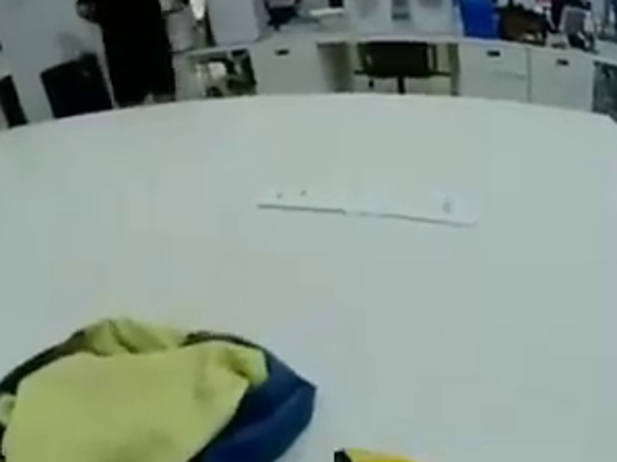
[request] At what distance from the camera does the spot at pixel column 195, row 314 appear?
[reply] Around 0.409 m.
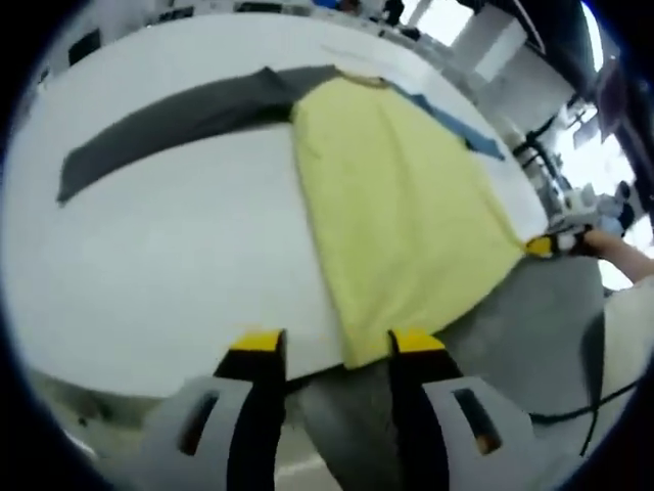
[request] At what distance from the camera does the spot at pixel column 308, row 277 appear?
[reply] Around 0.150 m.
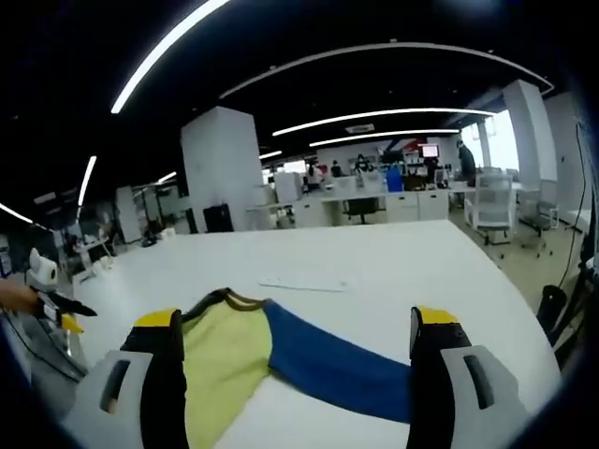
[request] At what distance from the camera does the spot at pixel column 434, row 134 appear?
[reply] Around 5.535 m.
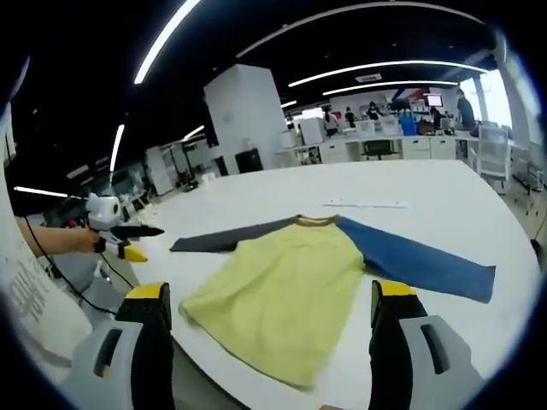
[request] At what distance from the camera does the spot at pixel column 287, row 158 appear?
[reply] Around 3.430 m.
